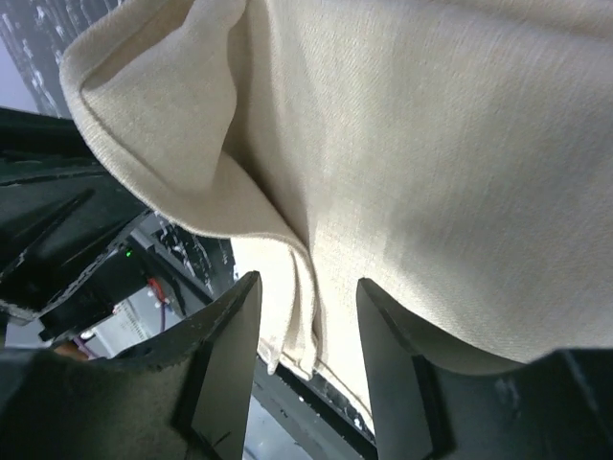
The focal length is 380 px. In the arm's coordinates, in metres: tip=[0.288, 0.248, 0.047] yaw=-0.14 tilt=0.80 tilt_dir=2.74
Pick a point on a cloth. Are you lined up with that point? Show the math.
Cloth: pixel (416, 146)
Spot straight below the gripper: (362, 241)
Gap right in the image: about 0.019 m
Gap up in the image: about 0.054 m
Image right, in the arm's axes = (cos(yaw), sin(yaw)) = (cos(-0.14), sin(-0.14)) = (0.990, -0.140)
Image up, in the arm's axes = (-sin(yaw), cos(yaw)) = (0.140, 0.990)
Move = gap right * image right + gap up * image up = 0.019 * (0.990, -0.140) + 0.054 * (0.140, 0.990) = (0.026, 0.051) m
Goal = tip + move = (0.288, 0.248) + (0.026, 0.051) = (0.314, 0.299) m
Distance to move = sqrt(0.026^2 + 0.051^2) = 0.057 m
Lined up (within 0.02 m)? 0.057 >= 0.02, so no
